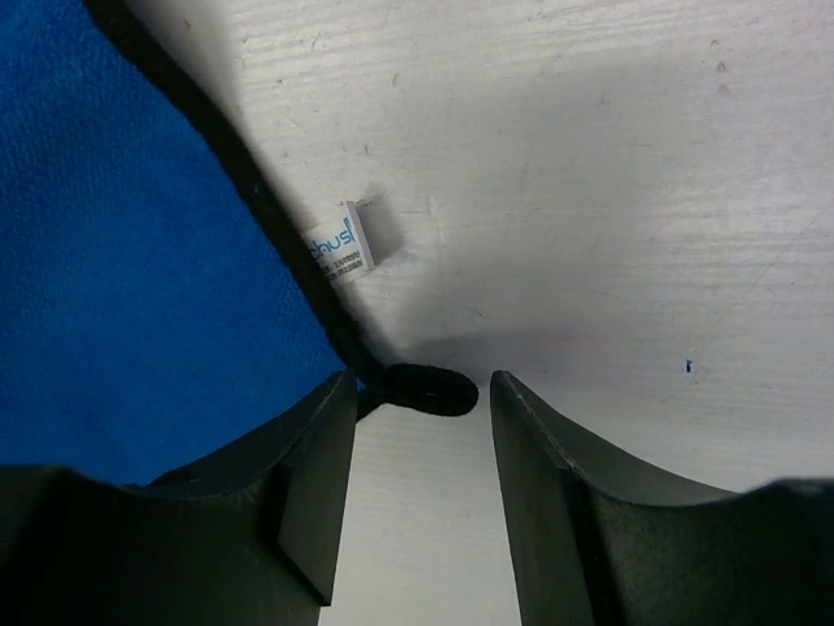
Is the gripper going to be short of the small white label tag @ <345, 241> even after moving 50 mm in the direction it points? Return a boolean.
false
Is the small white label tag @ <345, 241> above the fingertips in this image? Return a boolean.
True.
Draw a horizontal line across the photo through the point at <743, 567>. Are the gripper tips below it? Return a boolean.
False.
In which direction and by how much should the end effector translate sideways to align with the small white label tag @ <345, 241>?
Roughly 0.024 m left.
